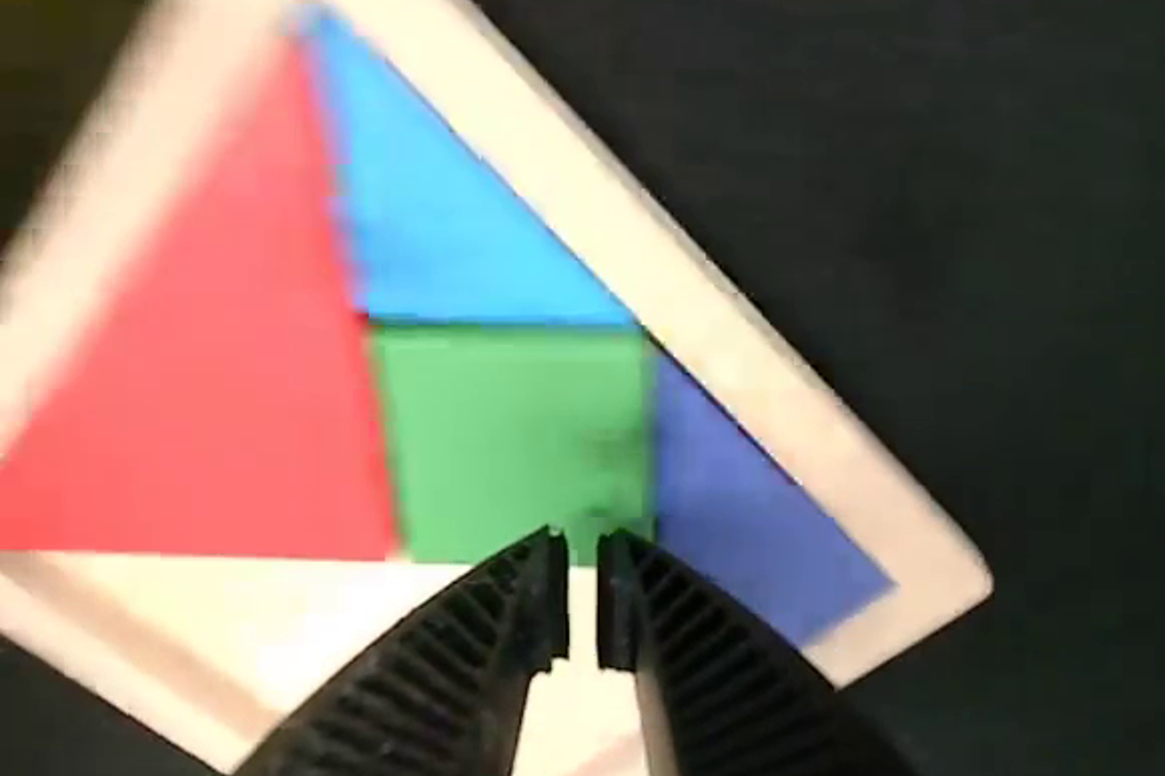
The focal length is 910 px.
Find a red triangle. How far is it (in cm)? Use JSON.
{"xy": [211, 424], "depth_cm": 13.1}
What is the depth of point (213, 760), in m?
0.165
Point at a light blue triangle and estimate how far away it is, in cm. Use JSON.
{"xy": [448, 247], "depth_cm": 11.8}
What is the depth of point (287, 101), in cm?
11.0
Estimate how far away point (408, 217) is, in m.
0.116
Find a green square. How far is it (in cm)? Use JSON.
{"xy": [518, 432], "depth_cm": 13.0}
